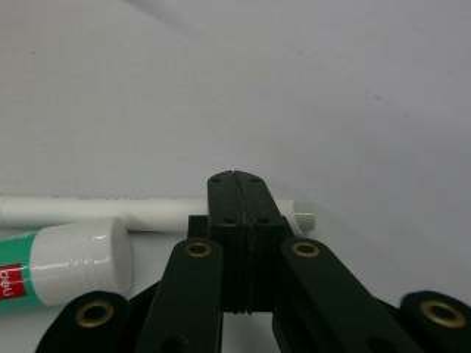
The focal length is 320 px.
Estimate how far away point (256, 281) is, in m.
0.075
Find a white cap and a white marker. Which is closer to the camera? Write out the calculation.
White cap: pixel (81, 252), depth: about 9.8 cm
White marker: pixel (147, 215), depth: about 12.1 cm
Comparison: 9.8 < 12.1
Closer to the camera: white cap
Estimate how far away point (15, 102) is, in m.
0.169
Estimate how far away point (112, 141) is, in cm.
15.0
